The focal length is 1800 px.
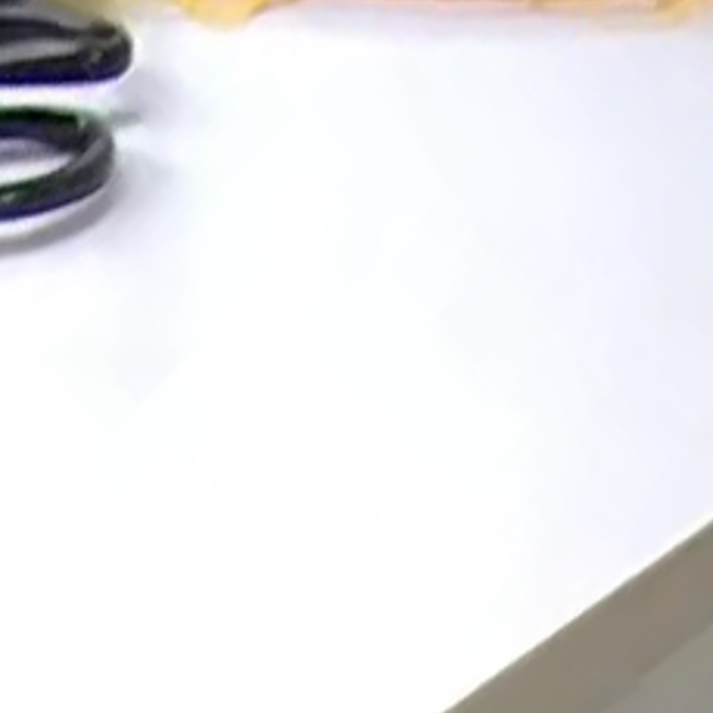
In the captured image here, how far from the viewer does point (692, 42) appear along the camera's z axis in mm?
490

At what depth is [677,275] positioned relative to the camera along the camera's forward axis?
1.874ft

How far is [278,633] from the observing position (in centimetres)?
67.3

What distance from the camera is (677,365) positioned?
601 millimetres

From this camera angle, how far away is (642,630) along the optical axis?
1.302 metres

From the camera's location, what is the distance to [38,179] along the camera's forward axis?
0.382m

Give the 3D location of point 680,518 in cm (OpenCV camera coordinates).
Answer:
(11.3, 5.7, 64.9)

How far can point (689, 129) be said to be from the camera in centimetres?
52.1

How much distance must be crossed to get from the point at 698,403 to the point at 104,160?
0.286 metres

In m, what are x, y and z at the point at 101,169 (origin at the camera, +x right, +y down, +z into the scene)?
(-0.055, -0.040, 0.385)

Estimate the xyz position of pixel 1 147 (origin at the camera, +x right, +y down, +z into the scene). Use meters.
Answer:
(-0.077, -0.046, 0.386)

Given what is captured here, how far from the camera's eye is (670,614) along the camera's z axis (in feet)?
4.116

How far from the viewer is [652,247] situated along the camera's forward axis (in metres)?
0.566
